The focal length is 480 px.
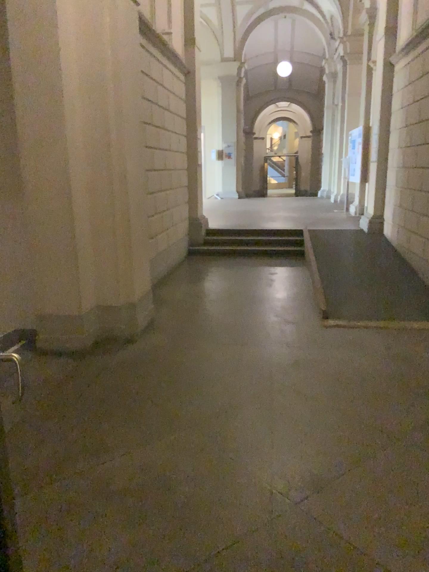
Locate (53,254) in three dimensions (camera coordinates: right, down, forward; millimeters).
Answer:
(-1261, -197, 3764)

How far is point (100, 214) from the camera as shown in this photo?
13.1ft

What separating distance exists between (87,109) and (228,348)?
89.1 inches

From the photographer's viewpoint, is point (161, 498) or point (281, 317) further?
point (281, 317)

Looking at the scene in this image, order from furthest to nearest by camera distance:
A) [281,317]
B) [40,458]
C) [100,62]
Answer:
1. [281,317]
2. [100,62]
3. [40,458]

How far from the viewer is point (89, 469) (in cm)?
240

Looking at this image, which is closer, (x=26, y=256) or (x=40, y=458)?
(x=40, y=458)

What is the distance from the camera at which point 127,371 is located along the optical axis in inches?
142

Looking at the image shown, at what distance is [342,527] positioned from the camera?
2.01m

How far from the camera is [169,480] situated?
2.32 metres

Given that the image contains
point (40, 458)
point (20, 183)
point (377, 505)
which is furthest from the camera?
point (20, 183)

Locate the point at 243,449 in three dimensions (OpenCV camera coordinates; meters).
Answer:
(0.16, 0.91, 2.58)

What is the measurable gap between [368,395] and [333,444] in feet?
2.29

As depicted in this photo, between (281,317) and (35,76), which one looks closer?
(35,76)

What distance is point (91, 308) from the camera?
13.3 ft

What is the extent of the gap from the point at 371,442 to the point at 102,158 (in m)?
2.89

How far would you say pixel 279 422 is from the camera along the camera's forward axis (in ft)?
9.37

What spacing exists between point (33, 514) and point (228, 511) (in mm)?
848

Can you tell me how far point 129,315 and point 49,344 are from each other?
2.34ft

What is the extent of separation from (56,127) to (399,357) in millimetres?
3191

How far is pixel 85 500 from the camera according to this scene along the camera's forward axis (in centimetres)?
217

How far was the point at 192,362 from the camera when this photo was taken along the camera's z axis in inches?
149

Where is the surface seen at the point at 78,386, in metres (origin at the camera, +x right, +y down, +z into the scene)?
(-0.94, 0.74, 3.33)
